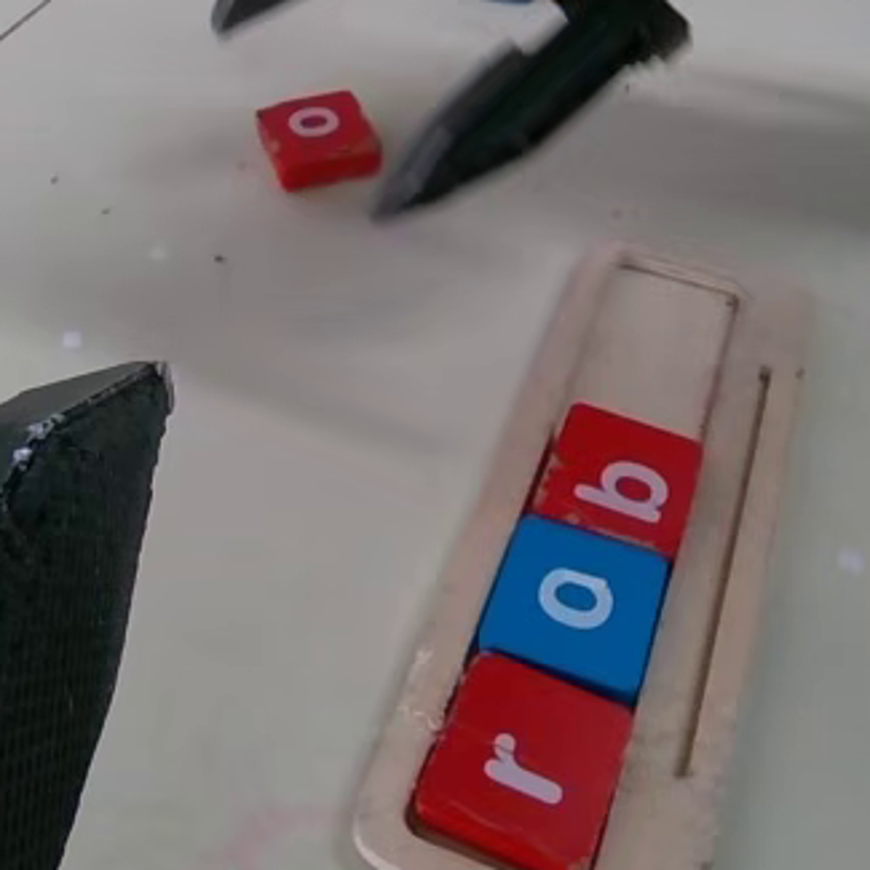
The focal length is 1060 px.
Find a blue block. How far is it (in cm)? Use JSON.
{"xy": [576, 600], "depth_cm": 20.2}
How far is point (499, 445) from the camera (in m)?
0.233
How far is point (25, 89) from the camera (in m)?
0.310
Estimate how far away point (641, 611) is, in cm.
20.0
